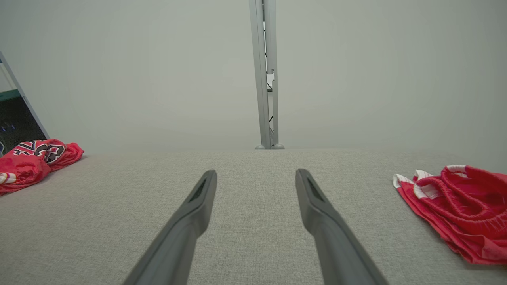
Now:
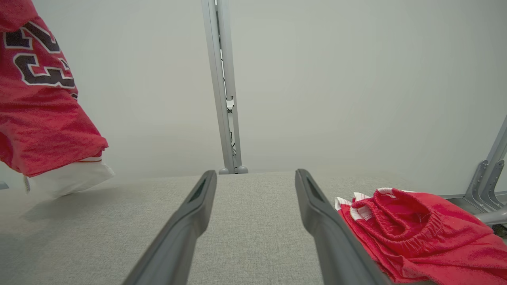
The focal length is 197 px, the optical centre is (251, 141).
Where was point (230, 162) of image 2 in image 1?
[267, 140]
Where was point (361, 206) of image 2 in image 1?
[426, 184]
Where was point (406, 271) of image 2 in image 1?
[486, 252]
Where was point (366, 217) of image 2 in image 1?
[432, 195]
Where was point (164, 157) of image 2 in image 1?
[204, 133]
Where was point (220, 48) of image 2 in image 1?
[263, 20]
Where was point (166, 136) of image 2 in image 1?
[205, 112]
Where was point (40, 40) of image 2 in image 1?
moved
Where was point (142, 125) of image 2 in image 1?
[183, 101]
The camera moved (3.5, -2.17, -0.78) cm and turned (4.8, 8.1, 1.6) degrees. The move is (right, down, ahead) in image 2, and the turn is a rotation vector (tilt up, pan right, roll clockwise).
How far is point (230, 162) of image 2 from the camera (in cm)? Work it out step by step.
Same point in image 1: (267, 140)
Lens distortion: small
Corrected for the turn = (267, 140) rotated by (-4.8, -8.1, -1.6) degrees = (239, 156)
Disparity in x = 239 - 230 = 9 px, too small to triangulate
Depth by eye ≈ 73.4 cm
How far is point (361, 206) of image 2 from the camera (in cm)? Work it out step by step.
Same point in image 1: (426, 184)
Lens distortion: too large to triangulate
Depth by eye ≈ 28.2 cm
